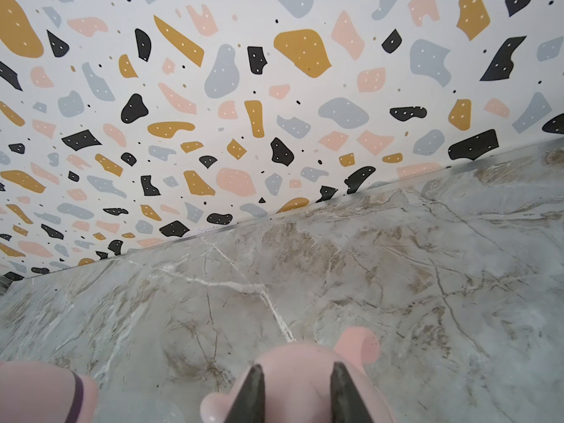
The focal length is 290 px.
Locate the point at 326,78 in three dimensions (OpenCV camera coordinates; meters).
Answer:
(0.052, -0.142, 0.330)

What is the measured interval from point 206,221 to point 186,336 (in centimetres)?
19.9

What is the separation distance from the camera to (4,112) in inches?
16.37

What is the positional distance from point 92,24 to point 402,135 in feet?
1.227

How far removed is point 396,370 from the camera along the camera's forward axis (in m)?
0.243

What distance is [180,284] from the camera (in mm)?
443

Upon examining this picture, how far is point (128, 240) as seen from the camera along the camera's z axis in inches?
23.11

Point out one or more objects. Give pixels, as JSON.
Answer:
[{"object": "pink eared dome cap", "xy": [307, 393]}]

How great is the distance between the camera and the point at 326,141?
38.4cm

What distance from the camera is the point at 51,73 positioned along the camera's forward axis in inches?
14.57

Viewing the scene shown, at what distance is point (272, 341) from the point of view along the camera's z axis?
316 mm

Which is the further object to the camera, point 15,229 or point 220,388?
point 15,229

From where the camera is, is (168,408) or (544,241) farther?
(168,408)

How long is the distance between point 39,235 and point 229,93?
20.38 inches

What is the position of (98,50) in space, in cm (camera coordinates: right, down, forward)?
(-20.8, -17.1, 34.4)

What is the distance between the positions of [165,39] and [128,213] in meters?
0.310

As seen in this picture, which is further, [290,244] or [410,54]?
[290,244]

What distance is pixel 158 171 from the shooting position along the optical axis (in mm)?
458
